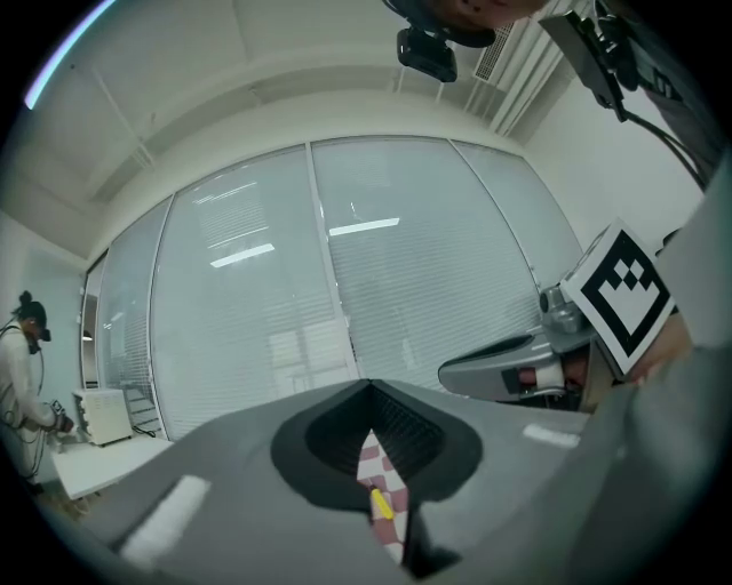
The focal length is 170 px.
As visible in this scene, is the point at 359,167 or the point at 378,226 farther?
the point at 359,167

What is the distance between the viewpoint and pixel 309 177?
80.3 centimetres

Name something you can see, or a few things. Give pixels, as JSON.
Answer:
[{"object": "screwdriver", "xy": [381, 504]}]

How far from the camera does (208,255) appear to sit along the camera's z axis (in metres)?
0.640

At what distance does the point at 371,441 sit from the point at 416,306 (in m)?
0.515

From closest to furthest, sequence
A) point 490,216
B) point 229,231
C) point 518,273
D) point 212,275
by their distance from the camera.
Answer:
point 212,275 → point 229,231 → point 518,273 → point 490,216

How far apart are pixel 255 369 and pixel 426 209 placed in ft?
3.423

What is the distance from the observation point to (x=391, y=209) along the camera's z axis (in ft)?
2.578

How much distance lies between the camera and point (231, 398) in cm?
50.1

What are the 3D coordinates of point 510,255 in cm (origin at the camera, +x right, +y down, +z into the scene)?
(79.2, -21.1, 78.9)

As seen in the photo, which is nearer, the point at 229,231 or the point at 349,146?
the point at 229,231

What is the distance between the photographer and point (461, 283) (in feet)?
2.345

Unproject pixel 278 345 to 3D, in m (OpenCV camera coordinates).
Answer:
(-0.332, 0.195, 0.581)

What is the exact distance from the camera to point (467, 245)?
2.533ft

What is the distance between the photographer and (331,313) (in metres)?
0.633

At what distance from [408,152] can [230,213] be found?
112.8cm

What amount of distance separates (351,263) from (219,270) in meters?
0.606

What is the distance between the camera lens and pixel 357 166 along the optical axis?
854 mm
